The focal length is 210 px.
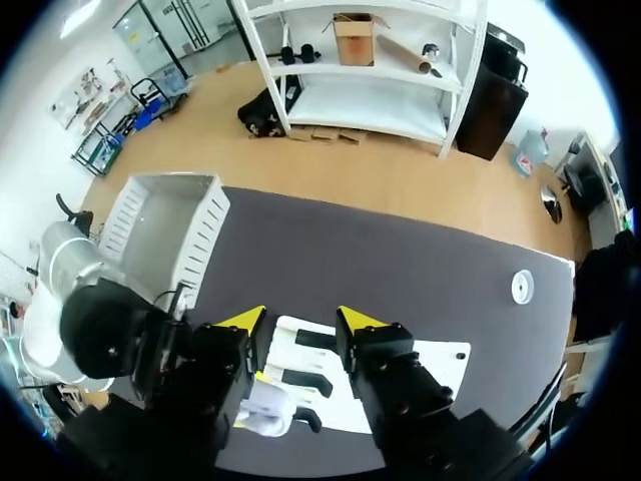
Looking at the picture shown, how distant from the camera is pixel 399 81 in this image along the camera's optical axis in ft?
3.95

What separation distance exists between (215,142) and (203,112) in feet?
2.44

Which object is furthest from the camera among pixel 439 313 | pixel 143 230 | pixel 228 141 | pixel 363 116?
pixel 228 141

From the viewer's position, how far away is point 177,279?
0.874 ft

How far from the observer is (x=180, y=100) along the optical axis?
213.0cm

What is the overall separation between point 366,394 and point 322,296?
0.755 ft

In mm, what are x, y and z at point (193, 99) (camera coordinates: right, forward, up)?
(-1566, 2164, 1841)

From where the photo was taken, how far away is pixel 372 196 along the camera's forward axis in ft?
3.86

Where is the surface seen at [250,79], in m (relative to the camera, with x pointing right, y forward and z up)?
(-0.702, 2.032, 1.896)

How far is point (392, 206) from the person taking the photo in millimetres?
1133

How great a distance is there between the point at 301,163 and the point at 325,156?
160 millimetres

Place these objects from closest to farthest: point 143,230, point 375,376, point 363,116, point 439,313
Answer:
1. point 375,376
2. point 439,313
3. point 143,230
4. point 363,116

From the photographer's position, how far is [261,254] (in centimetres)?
32.9

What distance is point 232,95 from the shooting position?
1934 millimetres

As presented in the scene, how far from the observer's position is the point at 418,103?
1205 mm

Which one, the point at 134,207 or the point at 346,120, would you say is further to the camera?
the point at 346,120

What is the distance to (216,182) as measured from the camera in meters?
0.32

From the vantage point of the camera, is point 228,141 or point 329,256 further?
point 228,141

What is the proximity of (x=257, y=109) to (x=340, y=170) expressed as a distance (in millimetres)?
831

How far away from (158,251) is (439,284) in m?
0.54

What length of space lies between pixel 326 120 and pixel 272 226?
119.8 centimetres

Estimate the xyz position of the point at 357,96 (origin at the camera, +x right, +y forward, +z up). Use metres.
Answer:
(0.365, 1.313, 1.023)

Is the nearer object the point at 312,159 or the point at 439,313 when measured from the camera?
the point at 439,313
